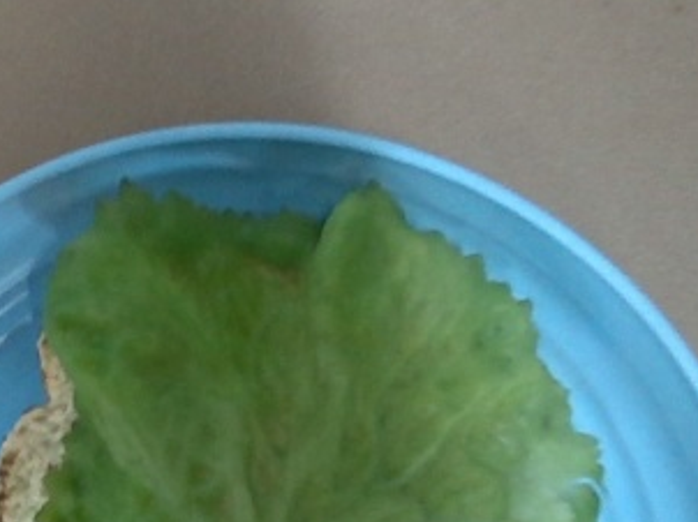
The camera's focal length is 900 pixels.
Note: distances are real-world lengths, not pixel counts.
Point column 528, row 433 and point column 428, row 68: distance? Answer: It's about 0.078 m.
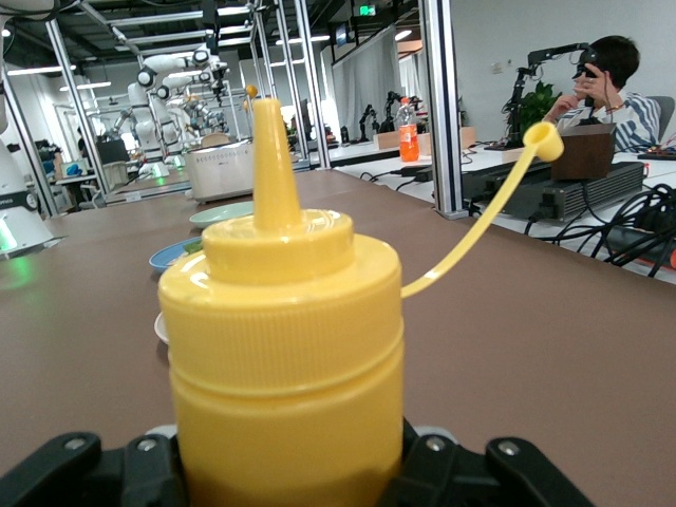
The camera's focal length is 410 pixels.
Point column 223, row 166 and point column 356, row 326: distance? Answer: It's about 1.358 m.
